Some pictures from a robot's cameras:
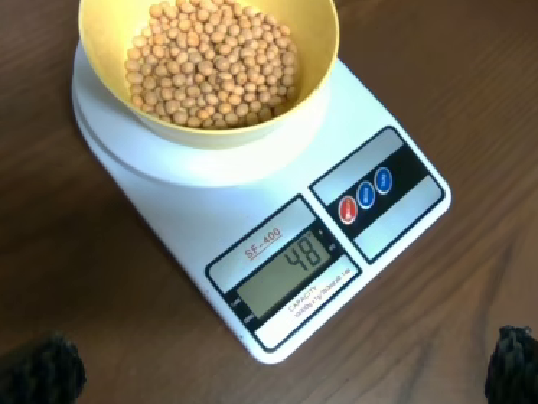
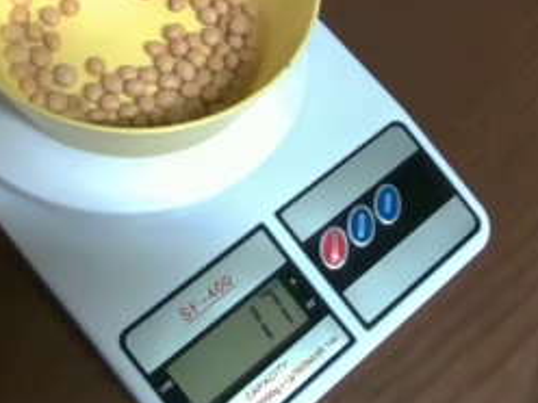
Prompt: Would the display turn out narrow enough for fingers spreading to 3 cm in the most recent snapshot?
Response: yes

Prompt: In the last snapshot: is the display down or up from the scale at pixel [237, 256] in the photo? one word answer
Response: down

